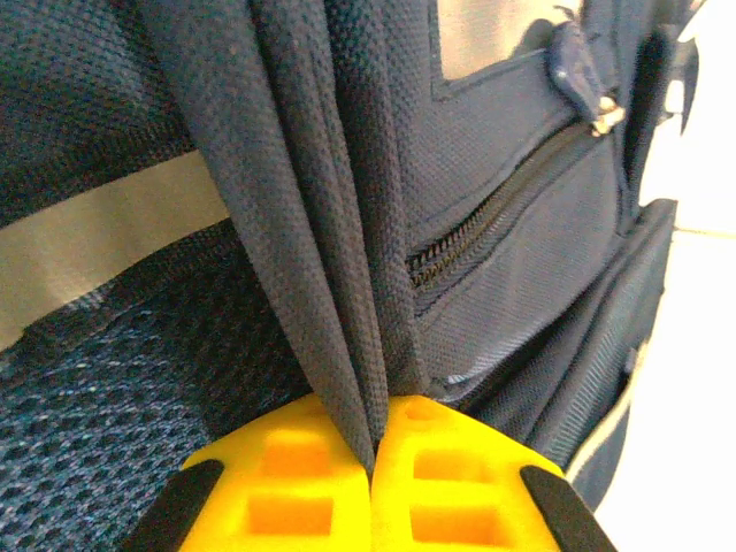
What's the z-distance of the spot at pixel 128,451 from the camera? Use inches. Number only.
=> 3.1
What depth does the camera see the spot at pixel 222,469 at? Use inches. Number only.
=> 2.5
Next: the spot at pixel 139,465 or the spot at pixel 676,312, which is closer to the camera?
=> spot at pixel 139,465
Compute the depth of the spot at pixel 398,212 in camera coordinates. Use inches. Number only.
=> 3.1
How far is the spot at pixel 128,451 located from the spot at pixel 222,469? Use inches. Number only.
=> 1.0
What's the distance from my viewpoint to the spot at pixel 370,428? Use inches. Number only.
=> 2.9
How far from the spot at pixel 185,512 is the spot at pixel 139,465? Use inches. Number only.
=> 1.3
